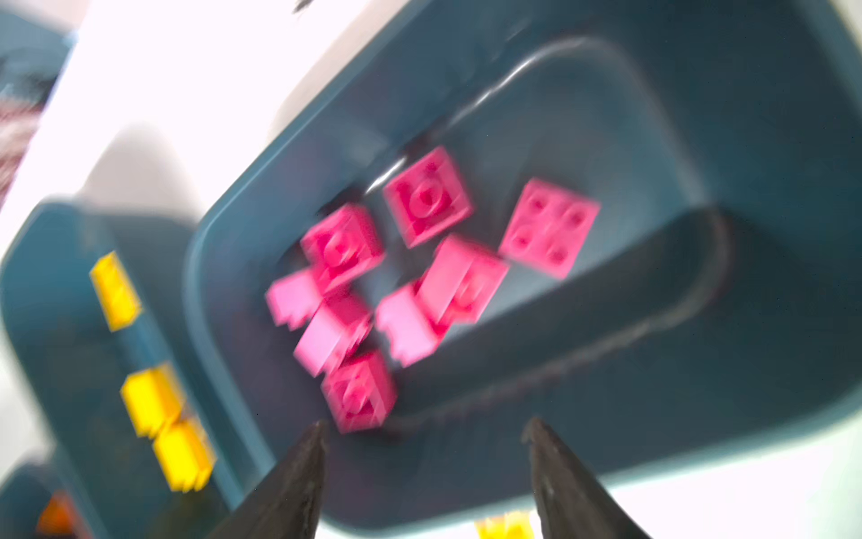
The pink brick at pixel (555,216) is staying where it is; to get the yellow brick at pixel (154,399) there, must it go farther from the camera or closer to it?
closer
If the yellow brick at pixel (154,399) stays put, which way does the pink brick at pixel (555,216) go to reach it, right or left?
left
